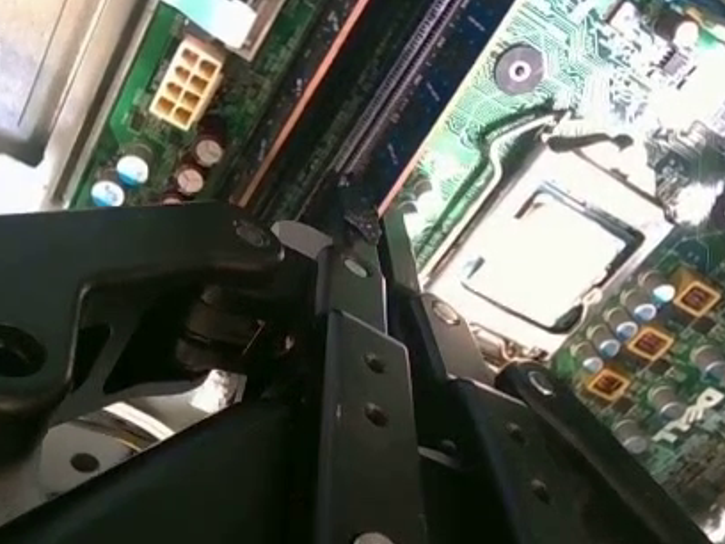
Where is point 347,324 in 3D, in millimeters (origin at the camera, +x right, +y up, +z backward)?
(-2, -8, -102)

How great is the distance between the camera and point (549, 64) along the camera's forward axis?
17.0cm

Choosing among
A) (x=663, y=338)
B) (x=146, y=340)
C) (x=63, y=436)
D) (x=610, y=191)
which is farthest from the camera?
(x=63, y=436)

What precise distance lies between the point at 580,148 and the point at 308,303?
10.0 cm

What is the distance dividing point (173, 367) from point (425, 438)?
0.039 meters

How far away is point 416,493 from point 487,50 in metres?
0.107

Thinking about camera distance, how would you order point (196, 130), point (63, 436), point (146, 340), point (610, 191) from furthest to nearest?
point (63, 436) → point (610, 191) → point (196, 130) → point (146, 340)

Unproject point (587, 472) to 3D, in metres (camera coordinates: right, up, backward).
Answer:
(0.032, -0.029, -0.103)

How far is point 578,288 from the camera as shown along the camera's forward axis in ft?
0.655

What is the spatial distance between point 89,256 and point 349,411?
1.49 inches

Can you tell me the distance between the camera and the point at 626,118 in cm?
17.8

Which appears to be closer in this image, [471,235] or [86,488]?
[86,488]

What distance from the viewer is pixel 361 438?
0.079 m

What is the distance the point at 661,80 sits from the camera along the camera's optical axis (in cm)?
17.4

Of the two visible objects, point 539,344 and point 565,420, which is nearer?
point 565,420

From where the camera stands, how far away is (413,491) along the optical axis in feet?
0.246

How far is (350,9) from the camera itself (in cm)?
13.6

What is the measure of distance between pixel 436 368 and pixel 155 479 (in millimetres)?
53

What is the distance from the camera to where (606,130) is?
179 mm

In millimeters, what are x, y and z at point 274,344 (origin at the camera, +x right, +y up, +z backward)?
(-14, -11, -112)

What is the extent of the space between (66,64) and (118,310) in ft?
0.372

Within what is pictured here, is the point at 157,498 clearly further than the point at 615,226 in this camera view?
No

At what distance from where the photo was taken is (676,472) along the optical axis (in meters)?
0.250
